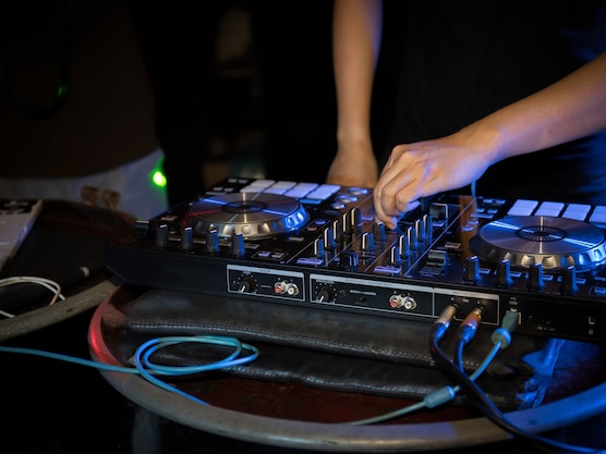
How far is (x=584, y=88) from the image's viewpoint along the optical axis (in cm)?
134

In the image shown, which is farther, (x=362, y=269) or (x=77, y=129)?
(x=77, y=129)

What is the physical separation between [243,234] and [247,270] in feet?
0.34

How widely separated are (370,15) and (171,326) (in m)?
1.12

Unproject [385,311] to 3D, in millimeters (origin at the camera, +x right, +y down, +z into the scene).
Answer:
(116, 120, 1148)

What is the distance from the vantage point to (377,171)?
217 centimetres

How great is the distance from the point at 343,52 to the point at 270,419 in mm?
1232

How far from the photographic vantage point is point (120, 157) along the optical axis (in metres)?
2.93

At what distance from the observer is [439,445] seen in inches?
36.7

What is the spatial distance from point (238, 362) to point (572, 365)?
46 centimetres

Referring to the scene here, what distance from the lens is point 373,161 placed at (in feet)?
6.50

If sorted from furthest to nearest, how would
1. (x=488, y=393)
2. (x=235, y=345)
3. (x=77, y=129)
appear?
(x=77, y=129) > (x=235, y=345) > (x=488, y=393)

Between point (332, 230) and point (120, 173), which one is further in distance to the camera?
point (120, 173)

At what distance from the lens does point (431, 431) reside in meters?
0.94

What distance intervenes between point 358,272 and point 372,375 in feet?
0.48

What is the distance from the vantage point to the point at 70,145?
2.92m

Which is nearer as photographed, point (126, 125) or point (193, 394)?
point (193, 394)

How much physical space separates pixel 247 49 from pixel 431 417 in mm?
2097

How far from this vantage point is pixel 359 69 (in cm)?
199

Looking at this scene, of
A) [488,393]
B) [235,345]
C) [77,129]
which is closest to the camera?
[488,393]

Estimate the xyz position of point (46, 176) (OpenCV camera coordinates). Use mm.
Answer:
(-913, -178, 2920)

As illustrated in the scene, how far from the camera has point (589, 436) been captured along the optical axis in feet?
3.22

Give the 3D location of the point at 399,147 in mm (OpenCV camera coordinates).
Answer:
(156, -129, 1319)
